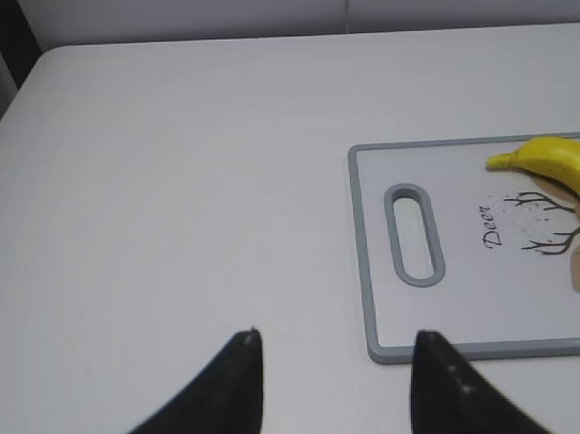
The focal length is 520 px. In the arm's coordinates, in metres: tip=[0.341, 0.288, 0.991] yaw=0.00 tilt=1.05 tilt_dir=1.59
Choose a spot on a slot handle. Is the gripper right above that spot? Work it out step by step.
Slot handle: pixel (415, 234)
Going straight down, the gripper lands: below the image
Offset right in the image: about 0.065 m
Offset up in the image: about 0.230 m
Image right, in the arm's axes = (cos(yaw), sin(yaw)) = (cos(0.00), sin(0.00)) = (1.000, 0.000)
Image up, in the arm's axes = (-sin(yaw), cos(yaw)) = (0.000, 1.000)
Move = offset right * image right + offset up * image up = 0.065 * (1.000, 0.000) + 0.230 * (0.000, 1.000) = (0.065, 0.230) m
Goal = tip + move = (0.341, 0.288) + (0.065, 0.230) = (0.406, 0.518) m
Distance to move = sqrt(0.065^2 + 0.230^2) = 0.239 m
Lined up (within 0.02 m)? 0.239 >= 0.02, so no
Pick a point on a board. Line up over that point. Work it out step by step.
Board: pixel (363, 258)
Going straight down, the gripper lands: below the image
Offset right in the image: about 0.020 m
Offset up in the image: about 0.206 m
Image right, in the arm's axes = (cos(yaw), sin(yaw)) = (cos(0.00), sin(0.00)) = (1.000, 0.000)
Image up, in the arm's axes = (-sin(yaw), cos(yaw)) = (0.000, 1.000)
Move = offset right * image right + offset up * image up = 0.020 * (1.000, 0.000) + 0.206 * (0.000, 1.000) = (0.020, 0.206) m
Goal = tip + move = (0.341, 0.288) + (0.020, 0.206) = (0.361, 0.494) m
Distance to move = sqrt(0.020^2 + 0.206^2) = 0.207 m
Lined up already (within 0.02 m)? 0.207 >= 0.02, so no
